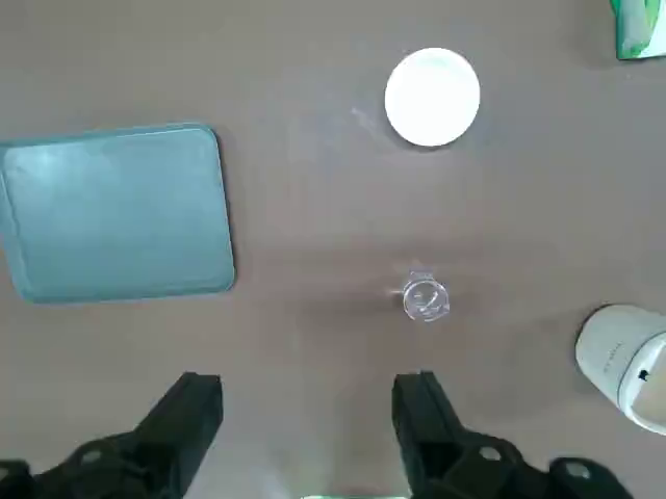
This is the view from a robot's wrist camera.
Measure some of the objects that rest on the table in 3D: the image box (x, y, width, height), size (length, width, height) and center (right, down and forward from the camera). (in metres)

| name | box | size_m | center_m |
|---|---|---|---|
| white round lid | [385, 48, 95, 99] | [0.119, 0.116, 0.039] | [0.127, -0.199, 0.533] |

